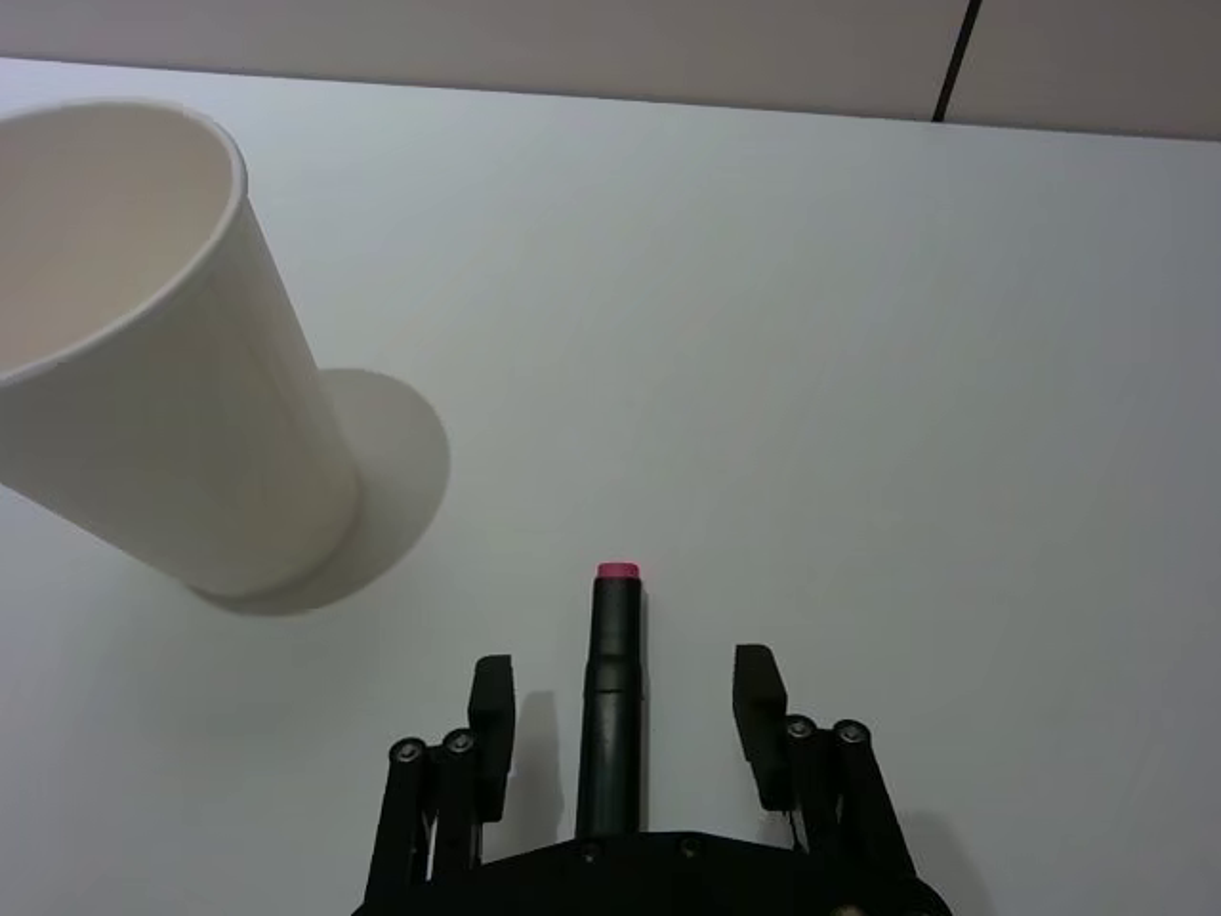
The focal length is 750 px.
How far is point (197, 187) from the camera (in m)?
0.186
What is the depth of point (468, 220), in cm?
31.8
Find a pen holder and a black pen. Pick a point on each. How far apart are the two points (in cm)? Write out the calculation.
Pen holder: at (155, 365), depth: about 14.1 cm
Black pen: at (611, 659), depth: about 19.5 cm
Difference in the image plane: about 11.1 cm
Depth difference = 19.5 - 14.1 = 5.4 cm
Distance = sqrt(difference in the image plane^2 + depth difference^2) = sqrt(11.1^2 + 5.4^2) = 12.3 cm
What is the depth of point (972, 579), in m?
0.224
